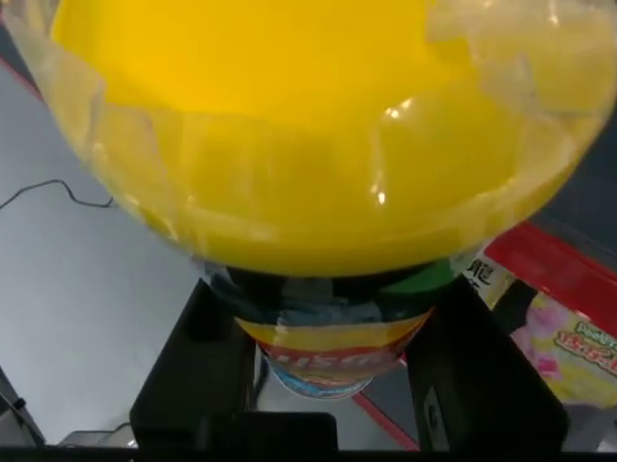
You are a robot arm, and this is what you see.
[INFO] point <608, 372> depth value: 501 millimeters
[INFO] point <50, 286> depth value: 1292 millimeters
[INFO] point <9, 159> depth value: 1518 millimeters
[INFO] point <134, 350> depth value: 1179 millimeters
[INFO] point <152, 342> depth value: 1185 millimeters
